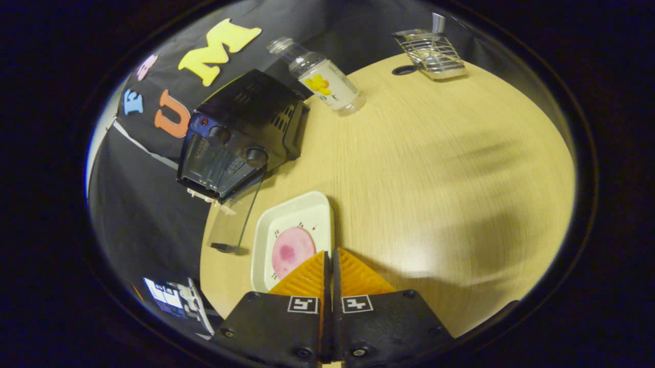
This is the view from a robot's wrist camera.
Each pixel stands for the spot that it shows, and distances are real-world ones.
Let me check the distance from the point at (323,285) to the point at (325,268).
Around 0.9 in
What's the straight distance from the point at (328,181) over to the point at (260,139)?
Around 5.1 in
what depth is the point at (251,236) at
Around 11.4 in
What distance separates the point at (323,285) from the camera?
Around 3.5 in
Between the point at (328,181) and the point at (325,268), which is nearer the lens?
The point at (325,268)
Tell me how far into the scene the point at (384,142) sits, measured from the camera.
Around 7.1 in
